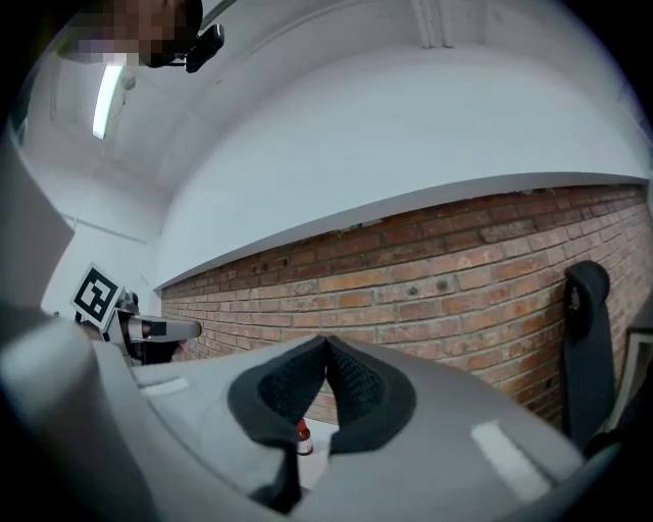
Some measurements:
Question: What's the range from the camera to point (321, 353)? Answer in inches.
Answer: Somewhere near 3.8 in.

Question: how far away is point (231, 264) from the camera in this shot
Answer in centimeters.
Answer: Depth: 80.4 cm.

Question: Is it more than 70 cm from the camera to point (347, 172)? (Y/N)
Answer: N

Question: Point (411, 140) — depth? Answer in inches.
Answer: Its depth is about 14.1 in.

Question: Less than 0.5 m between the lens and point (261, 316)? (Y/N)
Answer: N

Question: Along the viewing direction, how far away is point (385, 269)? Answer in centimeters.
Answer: That's 45.8 cm.

